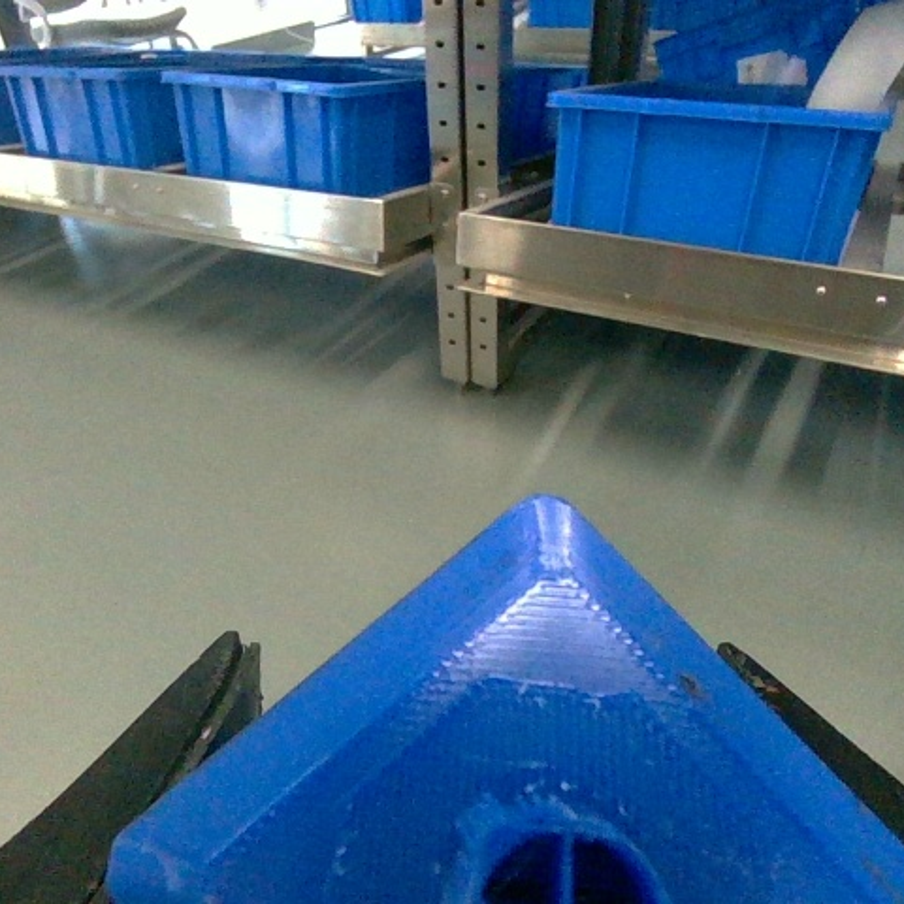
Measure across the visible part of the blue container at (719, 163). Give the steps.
Real size ~ 33.5 cm
Edge pixels: (559, 142), (867, 184)
Size in pixels = sqrt((867 - 559)**2 + (184 - 142)**2) = 311 px
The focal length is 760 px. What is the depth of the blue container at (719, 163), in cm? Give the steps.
Depth = focal length * real size / size in pixels = 760 * 33.5 / 311 = 81.9 cm
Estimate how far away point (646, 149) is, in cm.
86.3
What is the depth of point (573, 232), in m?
0.94
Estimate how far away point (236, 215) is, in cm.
122.0
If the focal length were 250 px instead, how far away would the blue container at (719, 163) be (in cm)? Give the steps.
Depth = focal length * real size / size in pixels = 250 * 33.5 / 311 = 26.9 cm
